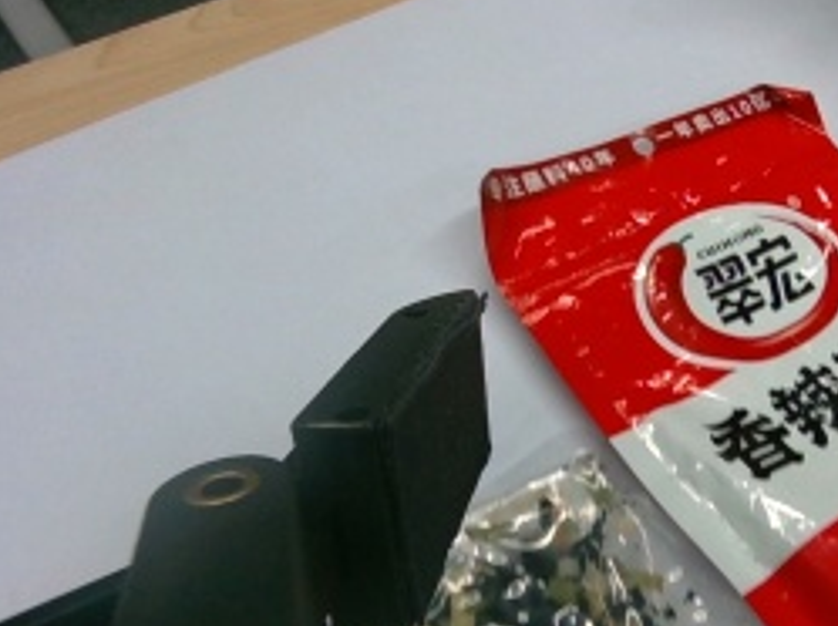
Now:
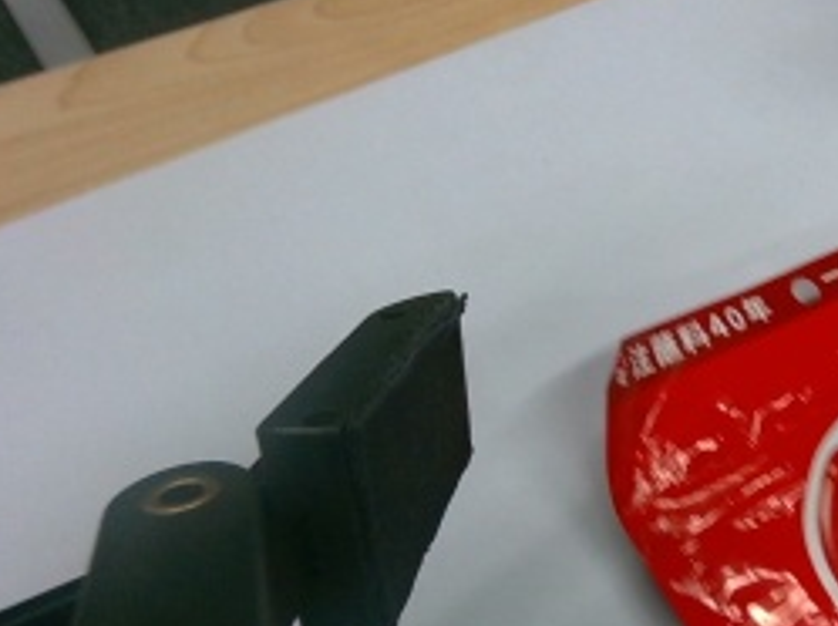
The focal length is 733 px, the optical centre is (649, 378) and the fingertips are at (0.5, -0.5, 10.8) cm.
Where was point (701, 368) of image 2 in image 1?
[560, 194]
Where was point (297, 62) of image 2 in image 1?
[273, 26]
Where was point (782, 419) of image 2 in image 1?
[622, 227]
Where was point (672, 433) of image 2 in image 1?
[536, 235]
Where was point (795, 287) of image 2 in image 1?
[635, 143]
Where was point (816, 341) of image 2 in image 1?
[650, 178]
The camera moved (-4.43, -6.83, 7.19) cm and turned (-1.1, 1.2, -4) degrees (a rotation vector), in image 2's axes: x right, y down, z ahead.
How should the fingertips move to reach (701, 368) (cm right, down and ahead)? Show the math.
Match in image 1: (560, 194)
Lens distortion: small
With the camera's turn undone = (560, 194) rotated by (1.1, -1.2, 4) degrees = (558, 172)
Disparity in y = 172 - 368 = -196 px
Pixels from centre = 172 - 378 = -206 px
Depth = (focal length * move down - pixels from centre * move ahead) / disparity = (733 * (-6.83) - (-206) * 7.19) / (-196) = (-5006.39 - (-1481.14)) / (-196) = -3525.25 / (-196) = 18.0 cm
Right of the camera = (x - centre x) * depth / focal length = (701 - 649) * 18.0 / 733 = 1.3 cm
Down from the camera = (y - centre y) * depth / focal length = (368 - 378) * 18.0 / 733 = -0.2 cm
Offset = (right, down, depth) - fingertips = (1.3, -0.2, 18.0) - (0.5, -0.5, 10.8) = (0.8, 0.3, 7.2) cm
Would the fingertips close on that exact spot? no
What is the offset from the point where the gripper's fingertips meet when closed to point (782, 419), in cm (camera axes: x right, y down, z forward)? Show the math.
Match in image 1: (622, 227)
Lens distortion: small
With the camera's turn undone = (622, 227) rotated by (1.1, -1.2, 4) degrees = (618, 210)
Disparity in y = 210 - 419 = -209 px
Pixels from centre = 210 - 378 = -168 px
Depth = (focal length * move down - pixels from centre * move ahead) / disparity = (733 * (-6.83) - (-168) * 7.19) / (-209) = (-5006.39 - (-1207.92)) / (-209) = -3798.47 / (-209) = 18.2 cm
Right of the camera = (x - centre x) * depth / focal length = (782 - 649) * 18.2 / 733 = 3.3 cm
Down from the camera = (y - centre y) * depth / focal length = (419 - 378) * 18.2 / 733 = 1.0 cm
Offset = (right, down, depth) - fingertips = (3.3, 1.0, 18.2) - (0.5, -0.5, 10.8) = (2.8, 1.5, 7.4) cm
Would the fingertips close on that exact spot? no
